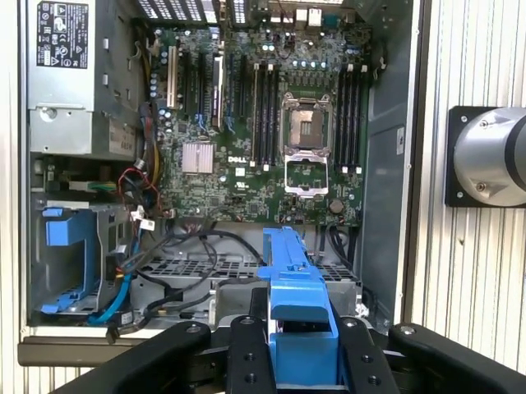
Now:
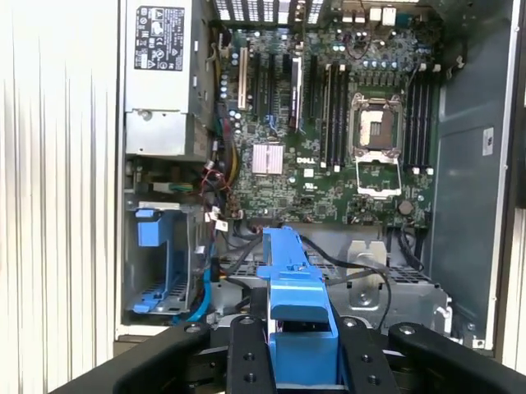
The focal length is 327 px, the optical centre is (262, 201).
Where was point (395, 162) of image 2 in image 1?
[324, 162]
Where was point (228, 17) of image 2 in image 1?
[155, 15]
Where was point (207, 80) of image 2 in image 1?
[131, 78]
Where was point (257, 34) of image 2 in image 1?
[187, 32]
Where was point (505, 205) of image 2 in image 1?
[410, 203]
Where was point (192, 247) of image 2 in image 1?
[108, 246]
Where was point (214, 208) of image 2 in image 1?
[139, 207]
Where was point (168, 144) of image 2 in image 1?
[74, 143]
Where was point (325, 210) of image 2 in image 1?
[256, 209]
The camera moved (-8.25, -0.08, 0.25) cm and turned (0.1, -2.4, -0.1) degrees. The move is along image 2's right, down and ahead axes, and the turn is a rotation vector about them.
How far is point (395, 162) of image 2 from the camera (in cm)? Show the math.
Same point in image 1: (324, 162)
Lens distortion: small
Without the rotation = (324, 162) rotated by (-0.1, 2.4, 0.1) degrees = (338, 162)
Disparity in x = 338 - 395 = -57 px
Pixels from centre = 338 - 262 = 76 px
Depth = (focal length · move right - pixels from centre · move ahead) / disparity = (327 · (-8.25) - 76 · 0.25) / (-57) = (-2697.75 - 19) / (-57) = -2716.75 / (-57) = 47.7 cm
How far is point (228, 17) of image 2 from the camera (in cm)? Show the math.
Same point in image 1: (155, 15)
Lens distortion: small
Without the rotation = (155, 15) rotated by (-0.1, 2.4, 0.1) degrees = (170, 18)
Disparity in x = 170 - 228 = -58 px
Pixels from centre = 170 - 262 = -92 px
Depth = (focal length · move right - pixels from centre · move ahead) / disparity = (327 · (-8.25) - (-92) · 0.25) / (-58) = (-2697.75 - (-23)) / (-58) = -2674.75 / (-58) = 46.1 cm
